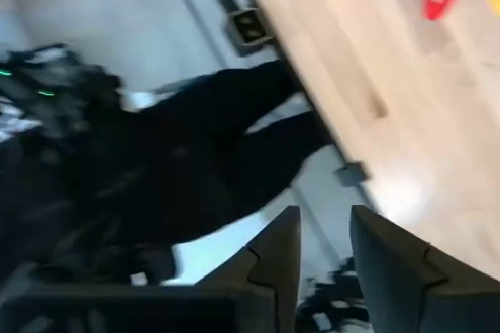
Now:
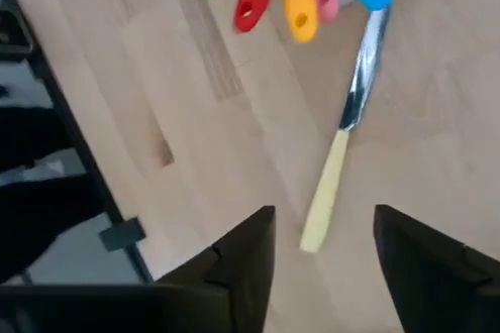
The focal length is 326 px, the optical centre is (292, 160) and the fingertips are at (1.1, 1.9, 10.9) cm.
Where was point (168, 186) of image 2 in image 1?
[384, 136]
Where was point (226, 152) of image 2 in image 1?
[437, 104]
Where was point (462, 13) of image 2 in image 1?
out of view
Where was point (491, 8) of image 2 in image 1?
out of view
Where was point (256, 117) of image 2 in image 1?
[468, 66]
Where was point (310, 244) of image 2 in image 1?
out of view
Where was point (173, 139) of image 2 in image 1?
[385, 95]
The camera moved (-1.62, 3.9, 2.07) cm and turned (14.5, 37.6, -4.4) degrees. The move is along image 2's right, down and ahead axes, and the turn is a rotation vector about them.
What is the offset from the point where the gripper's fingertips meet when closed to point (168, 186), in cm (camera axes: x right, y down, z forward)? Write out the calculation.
Same point in image 1: (384, 136)
Lens distortion: small
Corrected for the turn = (384, 136) rotated by (-14.5, -37.6, 4.4) degrees = (158, 222)
Shift in y = 222 - 186 = 36 px
Pixels from centre = 222 - 160 = 62 px
Depth = (focal length * move down - pixels from centre * move ahead) / shift = (326 * 3.9 - 62 * 2.07) / 36 = (1271.4 - 128.34) / 36 = 1143.06 / 36 = 31.8 cm
Right of the camera = (x - centre x) * depth / focal length = (168 - 292) * 31.8 / 326 = -12.1 cm
Down from the camera = (y - centre y) * depth / focal length = (186 - 160) * 31.8 / 326 = 2.5 cm
Offset = (right, down, depth) - fingertips = (-12.1, 2.5, 31.8) - (1.1, 1.9, 10.9) = (-13.2, 0.6, 20.9) cm
Between the fingers? no
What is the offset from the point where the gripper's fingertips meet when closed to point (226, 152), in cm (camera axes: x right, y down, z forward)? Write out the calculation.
Same point in image 1: (437, 104)
Lens distortion: small
Corrected for the turn = (437, 104) rotated by (-14.5, -37.6, 4.4) degrees = (212, 193)
Shift in y = 193 - 152 = 41 px
Pixels from centre = 193 - 160 = 33 px
Depth = (focal length * move down - pixels from centre * move ahead) / shift = (326 * 3.9 - 33 * 2.07) / 41 = (1271.4 - 68.31) / 41 = 1203.09 / 41 = 29.3 cm
Right of the camera = (x - centre x) * depth / focal length = (226 - 292) * 29.3 / 326 = -5.9 cm
Down from the camera = (y - centre y) * depth / focal length = (152 - 160) * 29.3 / 326 = -0.7 cm
Offset = (right, down, depth) - fingertips = (-5.9, -0.7, 29.3) - (1.1, 1.9, 10.9) = (-7.0, -2.6, 18.4) cm
Between the fingers? no
